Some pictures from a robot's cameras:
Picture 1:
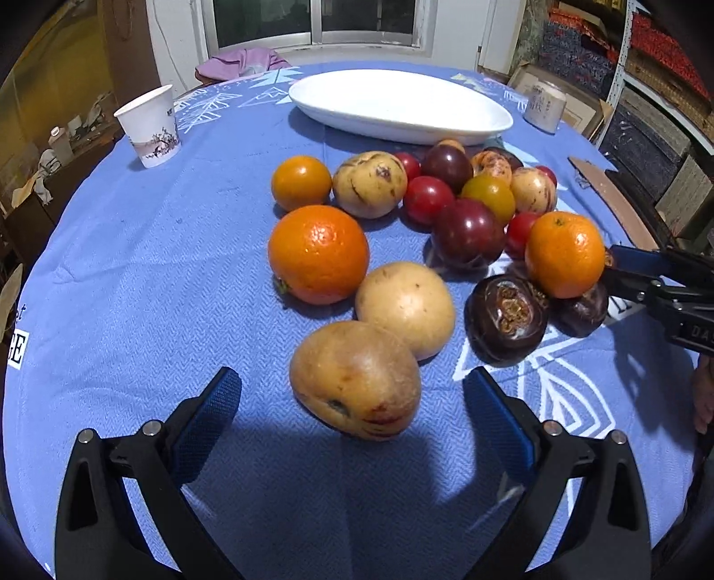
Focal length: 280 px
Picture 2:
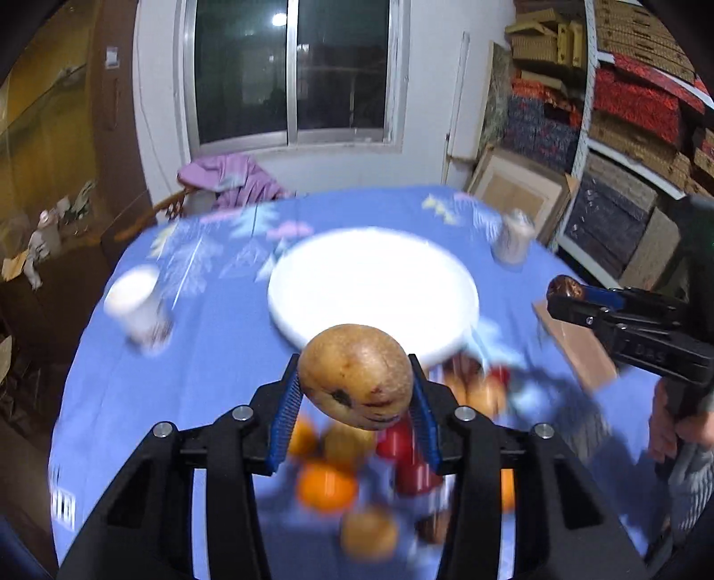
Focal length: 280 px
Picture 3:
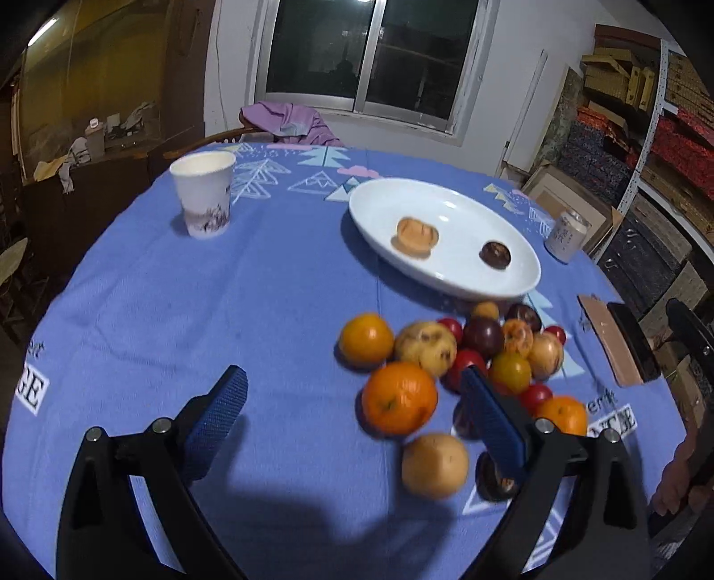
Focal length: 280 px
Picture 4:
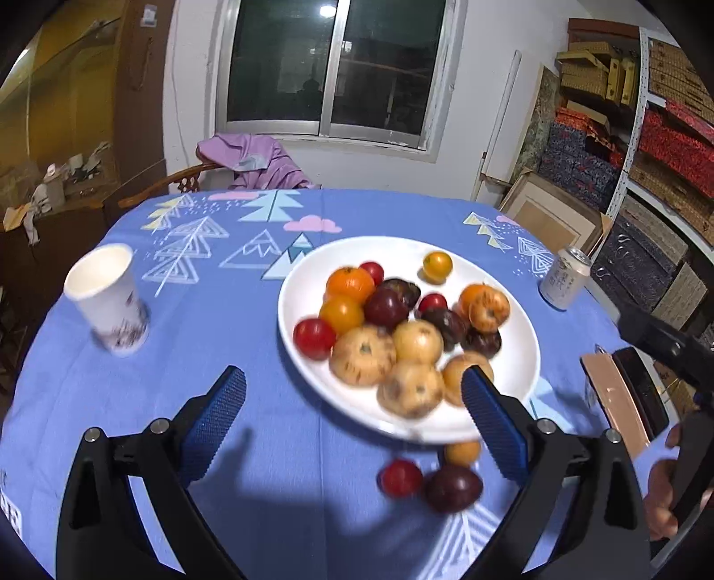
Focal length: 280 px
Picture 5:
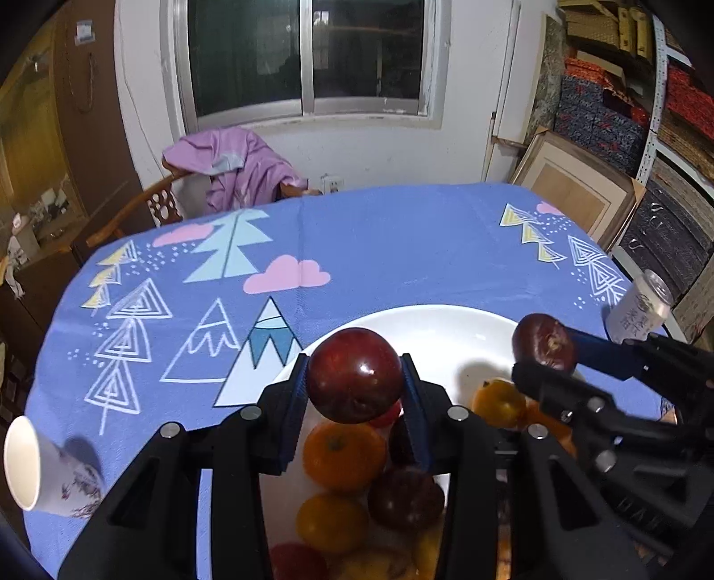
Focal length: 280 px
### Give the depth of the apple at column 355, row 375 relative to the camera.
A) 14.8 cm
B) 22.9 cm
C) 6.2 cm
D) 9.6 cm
D) 9.6 cm

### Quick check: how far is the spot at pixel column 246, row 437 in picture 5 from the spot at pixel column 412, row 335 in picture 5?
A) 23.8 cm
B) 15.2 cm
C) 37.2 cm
B) 15.2 cm

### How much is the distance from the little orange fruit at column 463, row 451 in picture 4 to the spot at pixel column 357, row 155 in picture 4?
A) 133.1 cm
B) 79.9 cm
A) 133.1 cm

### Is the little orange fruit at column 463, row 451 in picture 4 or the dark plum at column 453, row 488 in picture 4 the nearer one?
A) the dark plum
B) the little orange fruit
A) the dark plum

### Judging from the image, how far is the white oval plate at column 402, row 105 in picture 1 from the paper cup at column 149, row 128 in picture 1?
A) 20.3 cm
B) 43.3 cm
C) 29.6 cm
C) 29.6 cm

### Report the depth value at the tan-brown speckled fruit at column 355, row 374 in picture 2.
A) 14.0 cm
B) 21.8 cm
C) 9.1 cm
C) 9.1 cm

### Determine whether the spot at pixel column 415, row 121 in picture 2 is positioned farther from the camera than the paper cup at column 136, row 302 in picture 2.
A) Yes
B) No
A) Yes

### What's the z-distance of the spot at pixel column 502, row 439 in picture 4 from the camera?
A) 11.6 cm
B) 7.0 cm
B) 7.0 cm

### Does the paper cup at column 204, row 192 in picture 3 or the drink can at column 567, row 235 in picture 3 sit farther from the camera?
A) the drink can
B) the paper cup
A) the drink can

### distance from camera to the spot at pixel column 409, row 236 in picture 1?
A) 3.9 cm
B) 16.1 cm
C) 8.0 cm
B) 16.1 cm

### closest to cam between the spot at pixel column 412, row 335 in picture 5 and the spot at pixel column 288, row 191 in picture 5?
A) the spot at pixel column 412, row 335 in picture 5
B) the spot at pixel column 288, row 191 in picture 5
A) the spot at pixel column 412, row 335 in picture 5

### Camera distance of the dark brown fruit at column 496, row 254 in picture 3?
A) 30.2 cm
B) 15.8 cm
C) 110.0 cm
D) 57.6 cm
A) 30.2 cm

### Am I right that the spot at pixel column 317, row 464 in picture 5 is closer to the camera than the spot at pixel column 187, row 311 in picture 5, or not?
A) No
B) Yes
B) Yes

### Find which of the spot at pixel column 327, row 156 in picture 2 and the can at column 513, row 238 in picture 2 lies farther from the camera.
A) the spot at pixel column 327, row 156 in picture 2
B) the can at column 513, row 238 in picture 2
A) the spot at pixel column 327, row 156 in picture 2

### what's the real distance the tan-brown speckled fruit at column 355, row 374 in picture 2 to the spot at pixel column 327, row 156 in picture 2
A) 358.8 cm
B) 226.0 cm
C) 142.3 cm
C) 142.3 cm

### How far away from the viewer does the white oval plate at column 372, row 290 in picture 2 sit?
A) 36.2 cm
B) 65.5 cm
A) 36.2 cm

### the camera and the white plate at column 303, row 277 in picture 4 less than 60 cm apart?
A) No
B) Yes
B) Yes

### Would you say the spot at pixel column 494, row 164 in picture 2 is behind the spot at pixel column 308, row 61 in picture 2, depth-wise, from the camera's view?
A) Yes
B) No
A) Yes

